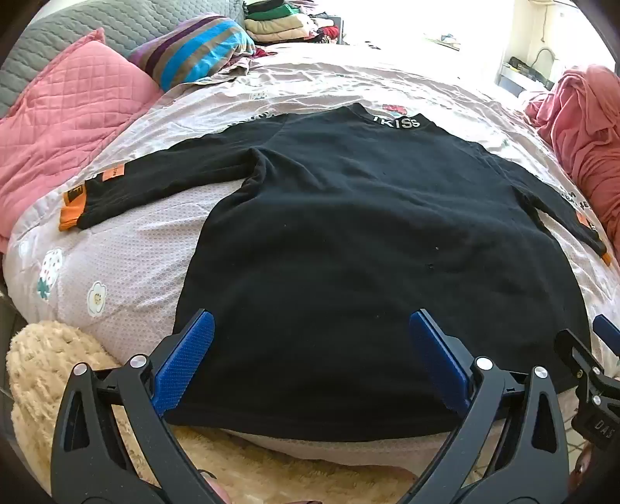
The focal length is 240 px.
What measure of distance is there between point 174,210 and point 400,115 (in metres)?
0.447

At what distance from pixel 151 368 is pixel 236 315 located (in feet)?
0.299

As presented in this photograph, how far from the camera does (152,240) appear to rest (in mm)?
199

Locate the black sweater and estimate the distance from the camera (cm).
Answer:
[348,232], 19.2 cm

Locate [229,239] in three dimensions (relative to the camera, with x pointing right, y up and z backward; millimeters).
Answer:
(-63, 6, -182)

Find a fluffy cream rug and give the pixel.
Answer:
(58, 380)

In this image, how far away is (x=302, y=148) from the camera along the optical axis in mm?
289

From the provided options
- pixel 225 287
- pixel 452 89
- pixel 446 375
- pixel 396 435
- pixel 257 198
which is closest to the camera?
pixel 446 375

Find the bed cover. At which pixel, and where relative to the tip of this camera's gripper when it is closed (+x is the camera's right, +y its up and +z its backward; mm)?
(128, 264), offset (-175, 19, -52)

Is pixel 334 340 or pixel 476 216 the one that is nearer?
pixel 334 340

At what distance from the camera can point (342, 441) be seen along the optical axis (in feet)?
0.383

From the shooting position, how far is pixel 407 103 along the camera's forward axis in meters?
0.455

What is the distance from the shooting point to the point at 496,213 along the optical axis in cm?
22.9

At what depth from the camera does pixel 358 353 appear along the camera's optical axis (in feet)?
0.459

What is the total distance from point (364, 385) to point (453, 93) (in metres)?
0.842

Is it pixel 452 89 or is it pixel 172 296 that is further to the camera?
pixel 452 89

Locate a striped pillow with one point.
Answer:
[193,50]

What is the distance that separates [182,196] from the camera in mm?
236

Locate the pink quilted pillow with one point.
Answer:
(65, 124)

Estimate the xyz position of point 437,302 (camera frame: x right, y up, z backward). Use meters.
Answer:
(0.097, -0.042, -0.159)

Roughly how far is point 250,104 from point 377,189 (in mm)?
341

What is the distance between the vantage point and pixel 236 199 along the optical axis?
8.05 inches
